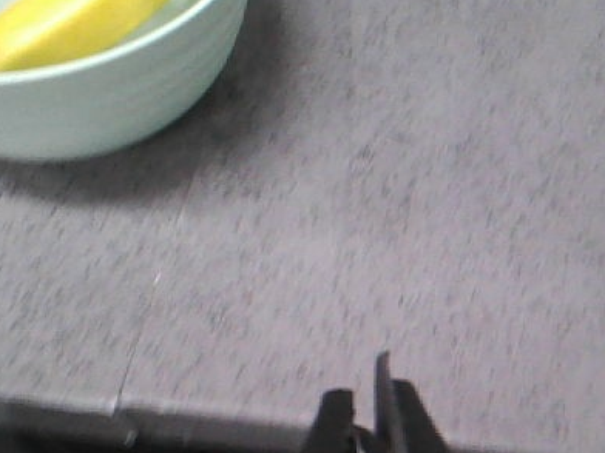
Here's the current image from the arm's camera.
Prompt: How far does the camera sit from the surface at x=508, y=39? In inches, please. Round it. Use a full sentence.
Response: The surface at x=508, y=39 has a depth from the camera of 17 in.

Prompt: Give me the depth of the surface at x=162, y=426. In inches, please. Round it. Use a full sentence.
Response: The depth of the surface at x=162, y=426 is 13 in.

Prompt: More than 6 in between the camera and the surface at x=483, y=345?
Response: yep

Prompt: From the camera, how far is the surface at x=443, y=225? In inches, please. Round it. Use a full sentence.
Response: Looking through the camera, the surface at x=443, y=225 is about 14 in away.

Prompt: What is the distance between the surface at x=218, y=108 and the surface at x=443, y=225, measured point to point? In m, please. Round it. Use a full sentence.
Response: Taking depth into account, the surface at x=218, y=108 and the surface at x=443, y=225 are 0.14 m apart.

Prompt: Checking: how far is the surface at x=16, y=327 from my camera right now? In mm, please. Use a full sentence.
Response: The distance between the lens and the surface at x=16, y=327 is 335 mm.

